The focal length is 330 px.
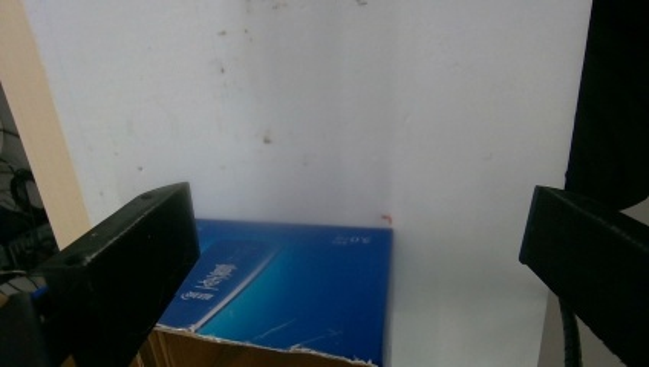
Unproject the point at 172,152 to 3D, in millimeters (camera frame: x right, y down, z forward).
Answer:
(-159, -33, 345)

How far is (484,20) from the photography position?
0.818ft

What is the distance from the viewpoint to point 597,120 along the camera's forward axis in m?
0.321

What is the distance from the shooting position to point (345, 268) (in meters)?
0.252

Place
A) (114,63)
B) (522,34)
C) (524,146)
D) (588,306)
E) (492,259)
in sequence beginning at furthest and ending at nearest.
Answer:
(114,63) → (492,259) → (524,146) → (522,34) → (588,306)

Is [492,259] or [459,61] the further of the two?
[492,259]

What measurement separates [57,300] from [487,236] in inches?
12.17

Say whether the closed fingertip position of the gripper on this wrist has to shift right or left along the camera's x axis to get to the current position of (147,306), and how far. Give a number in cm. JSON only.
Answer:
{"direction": "left", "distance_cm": 4.9}

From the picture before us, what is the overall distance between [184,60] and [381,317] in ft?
0.925

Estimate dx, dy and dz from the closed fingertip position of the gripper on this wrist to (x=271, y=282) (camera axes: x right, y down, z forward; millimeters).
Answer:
(-48, 63, 125)

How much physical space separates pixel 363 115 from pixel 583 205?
226 millimetres

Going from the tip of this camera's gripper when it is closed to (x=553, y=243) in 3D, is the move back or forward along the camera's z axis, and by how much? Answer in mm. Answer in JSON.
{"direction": "back", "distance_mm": 31}

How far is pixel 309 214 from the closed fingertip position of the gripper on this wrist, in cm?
22.0

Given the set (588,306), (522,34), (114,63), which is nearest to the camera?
(588,306)

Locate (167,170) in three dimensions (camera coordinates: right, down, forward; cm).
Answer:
(-16.8, -1.4, 35.4)

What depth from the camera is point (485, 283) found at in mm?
312

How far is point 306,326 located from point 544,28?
26.7cm

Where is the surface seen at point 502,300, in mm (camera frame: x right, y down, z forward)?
(169, 111, 313)

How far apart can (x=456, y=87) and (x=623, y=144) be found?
0.195m

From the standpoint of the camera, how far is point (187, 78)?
317 mm

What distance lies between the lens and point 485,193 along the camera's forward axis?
28.7cm

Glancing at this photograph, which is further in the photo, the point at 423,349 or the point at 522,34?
the point at 423,349

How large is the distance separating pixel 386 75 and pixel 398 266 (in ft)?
0.592

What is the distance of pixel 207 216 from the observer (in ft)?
1.180

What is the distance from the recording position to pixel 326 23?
275 mm

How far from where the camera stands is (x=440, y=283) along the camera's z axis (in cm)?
32.2

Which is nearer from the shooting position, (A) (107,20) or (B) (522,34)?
(B) (522,34)
